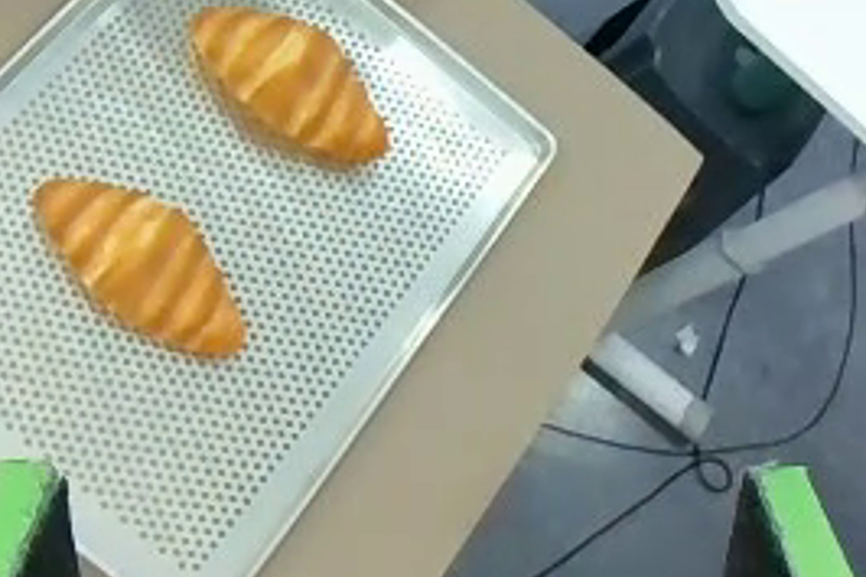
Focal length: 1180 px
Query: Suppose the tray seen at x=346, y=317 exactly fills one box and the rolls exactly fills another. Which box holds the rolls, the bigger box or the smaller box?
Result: the smaller box
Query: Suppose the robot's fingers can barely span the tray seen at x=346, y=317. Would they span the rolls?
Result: yes
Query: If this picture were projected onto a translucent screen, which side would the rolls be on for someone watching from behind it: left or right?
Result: right
